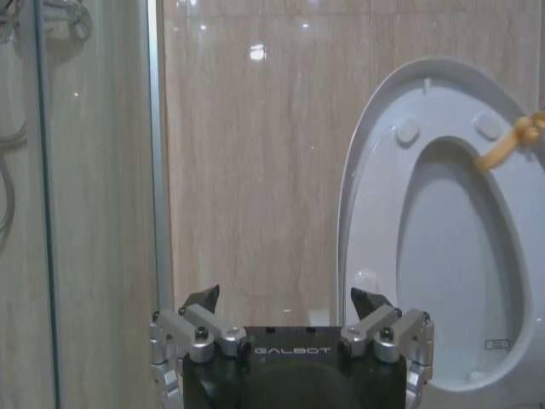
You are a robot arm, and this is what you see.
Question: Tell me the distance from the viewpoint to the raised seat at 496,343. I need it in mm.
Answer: 473 millimeters

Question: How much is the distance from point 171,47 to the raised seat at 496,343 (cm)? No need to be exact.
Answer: 89 centimeters

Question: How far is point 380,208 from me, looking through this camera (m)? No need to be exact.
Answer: 0.48 meters

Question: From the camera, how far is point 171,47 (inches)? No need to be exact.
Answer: 30 inches

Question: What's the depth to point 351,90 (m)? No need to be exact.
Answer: 0.77 meters

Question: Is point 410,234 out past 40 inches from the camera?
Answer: No

